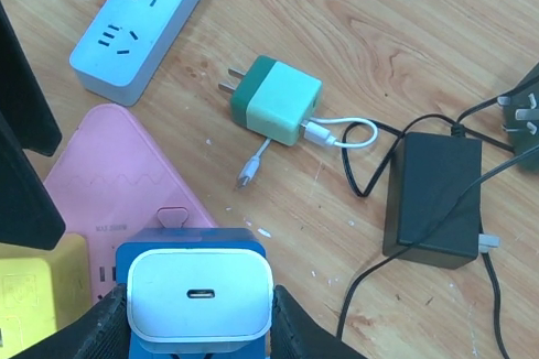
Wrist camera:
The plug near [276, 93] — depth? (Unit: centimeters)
28.5cm
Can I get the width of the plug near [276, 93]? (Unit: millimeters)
48mm
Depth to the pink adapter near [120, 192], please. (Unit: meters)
0.252m
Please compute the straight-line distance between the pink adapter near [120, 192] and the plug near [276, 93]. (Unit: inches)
4.4in
